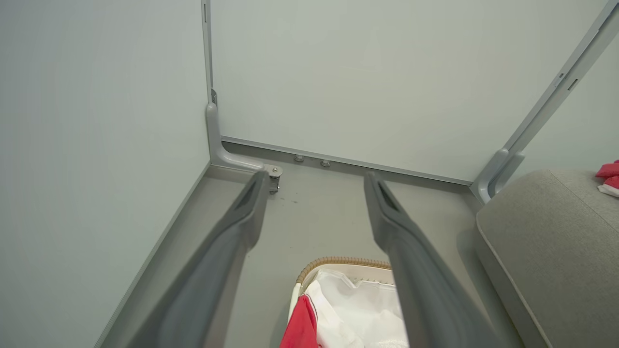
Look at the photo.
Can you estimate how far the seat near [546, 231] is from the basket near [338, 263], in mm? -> 434 mm
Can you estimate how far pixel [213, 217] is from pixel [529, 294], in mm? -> 744 mm
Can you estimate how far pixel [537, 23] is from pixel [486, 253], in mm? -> 595 mm
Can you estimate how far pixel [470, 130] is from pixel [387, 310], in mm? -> 600 mm
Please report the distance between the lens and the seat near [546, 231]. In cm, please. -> 45.6 cm
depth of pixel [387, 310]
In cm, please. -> 47.5 cm
